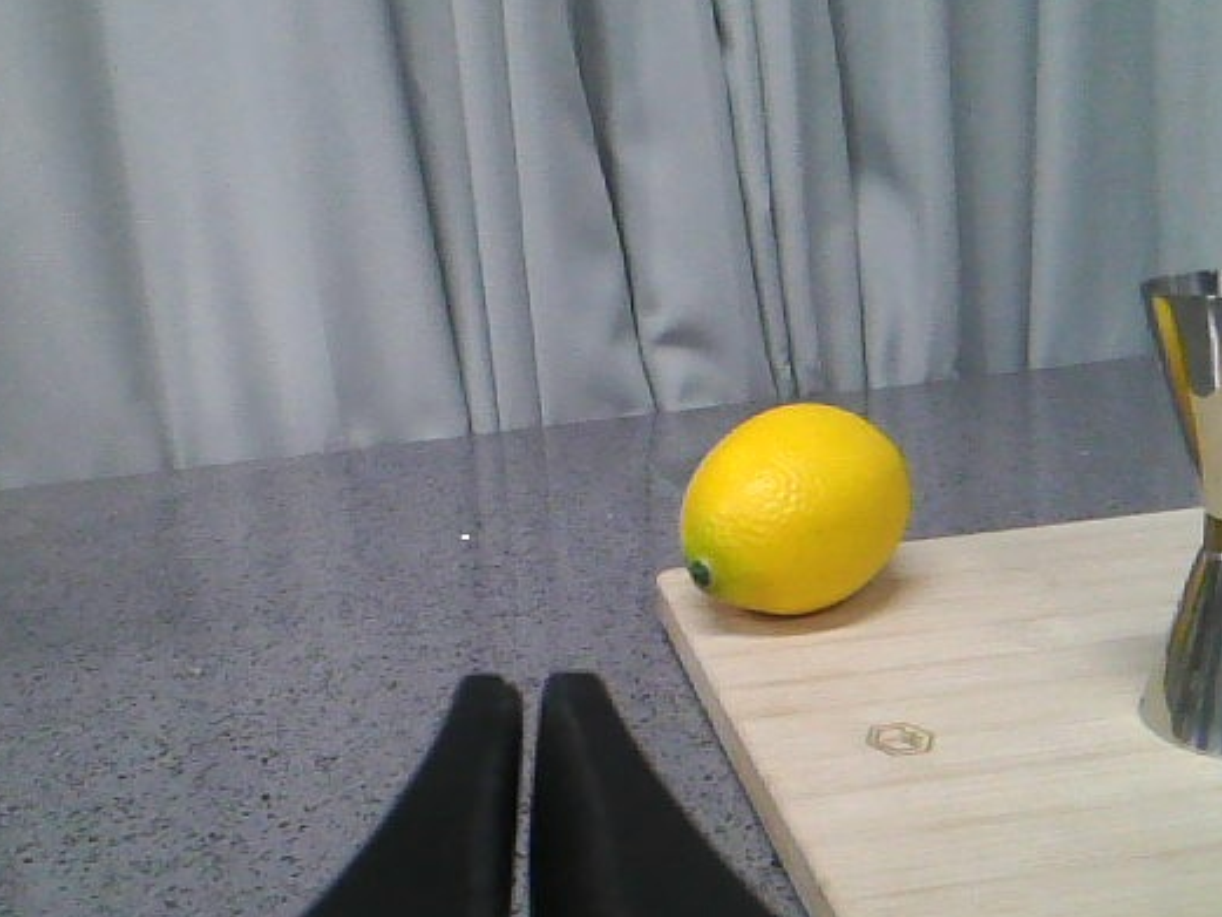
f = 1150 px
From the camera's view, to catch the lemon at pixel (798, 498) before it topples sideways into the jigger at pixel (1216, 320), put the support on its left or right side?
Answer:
Right.
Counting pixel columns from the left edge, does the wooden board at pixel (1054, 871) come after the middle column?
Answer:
Yes.
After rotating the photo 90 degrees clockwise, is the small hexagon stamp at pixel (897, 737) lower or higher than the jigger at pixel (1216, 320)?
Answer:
Higher.
